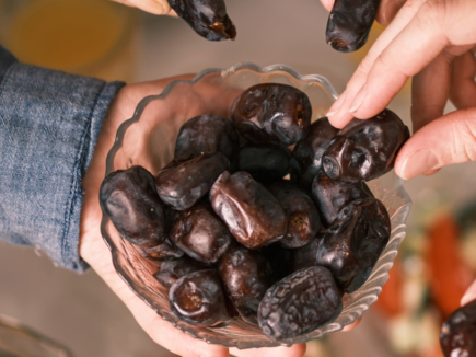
How broad is the glass bowl at x=159, y=152?
[1] 59 mm
[2] 85 mm
[3] 123 mm
Answer:
[3] 123 mm
More than 200 mm wide: is that true of the pile of dates at x=260, y=212?
[1] No
[2] Yes
Answer:
[1] No
How far back from the lens is the pile of dates at x=260, y=212?
[1] 211 mm
[2] 689 mm
[3] 381 mm
[4] 1244 mm
Answer:
[3] 381 mm
In the actual world, the glass bowl at x=159, y=152 is how far from the blue denim cuff at x=41, y=159?
[1] 50 mm
[2] 94 mm
Answer:
[1] 50 mm
